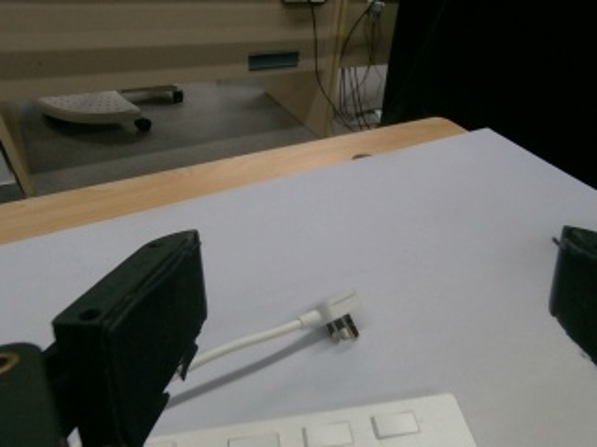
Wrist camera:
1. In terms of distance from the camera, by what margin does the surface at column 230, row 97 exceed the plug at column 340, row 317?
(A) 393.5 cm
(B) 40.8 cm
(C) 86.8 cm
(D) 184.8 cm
D
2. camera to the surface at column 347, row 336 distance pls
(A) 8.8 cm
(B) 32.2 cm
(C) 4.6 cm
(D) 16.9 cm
B
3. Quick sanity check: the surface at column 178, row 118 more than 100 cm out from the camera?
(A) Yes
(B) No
A
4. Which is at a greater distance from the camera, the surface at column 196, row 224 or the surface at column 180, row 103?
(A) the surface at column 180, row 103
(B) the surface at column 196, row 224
A
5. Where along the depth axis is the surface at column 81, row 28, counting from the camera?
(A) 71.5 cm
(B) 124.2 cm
B
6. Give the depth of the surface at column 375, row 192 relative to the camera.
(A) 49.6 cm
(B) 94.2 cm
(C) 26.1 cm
A
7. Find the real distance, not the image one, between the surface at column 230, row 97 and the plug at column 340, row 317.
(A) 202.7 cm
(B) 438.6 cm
A
